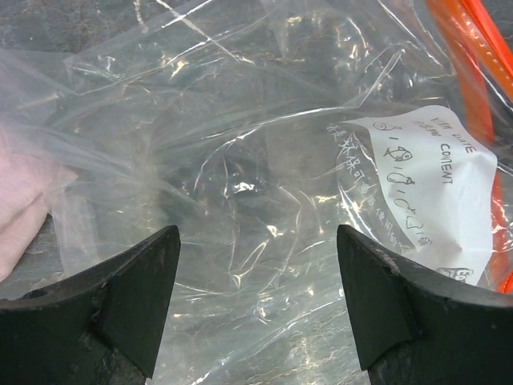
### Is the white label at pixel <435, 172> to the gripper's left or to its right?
right

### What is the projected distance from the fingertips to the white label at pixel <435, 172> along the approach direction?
approximately 27 mm

